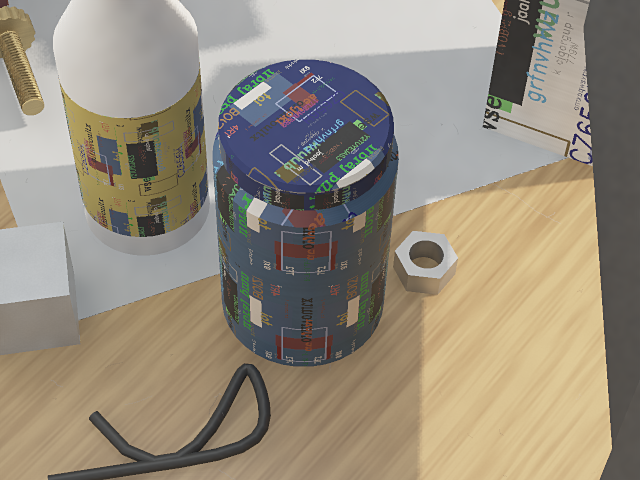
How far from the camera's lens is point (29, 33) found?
0.724 m

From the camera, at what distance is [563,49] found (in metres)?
0.645

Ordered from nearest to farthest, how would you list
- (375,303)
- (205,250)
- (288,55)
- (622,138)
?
(622,138) < (375,303) < (205,250) < (288,55)

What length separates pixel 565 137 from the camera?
68.9 centimetres

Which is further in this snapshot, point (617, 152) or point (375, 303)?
point (375, 303)

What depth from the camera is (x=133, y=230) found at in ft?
2.110

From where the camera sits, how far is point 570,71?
0.654m

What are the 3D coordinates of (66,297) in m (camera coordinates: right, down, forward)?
(-0.109, 0.025, 0.598)

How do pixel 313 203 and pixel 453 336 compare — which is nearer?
pixel 313 203

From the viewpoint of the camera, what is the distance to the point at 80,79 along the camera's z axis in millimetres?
568

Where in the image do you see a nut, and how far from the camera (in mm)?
[427, 249], 657 mm

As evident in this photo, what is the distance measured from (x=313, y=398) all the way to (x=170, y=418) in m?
0.064

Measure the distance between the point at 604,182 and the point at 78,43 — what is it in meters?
0.218

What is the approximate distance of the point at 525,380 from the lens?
0.623m

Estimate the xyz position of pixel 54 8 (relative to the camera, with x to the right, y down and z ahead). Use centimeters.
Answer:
(-14.4, -12.6, 75.5)

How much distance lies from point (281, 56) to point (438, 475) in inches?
10.02

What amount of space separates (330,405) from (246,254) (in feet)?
0.299

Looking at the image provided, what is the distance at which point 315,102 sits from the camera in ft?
1.790
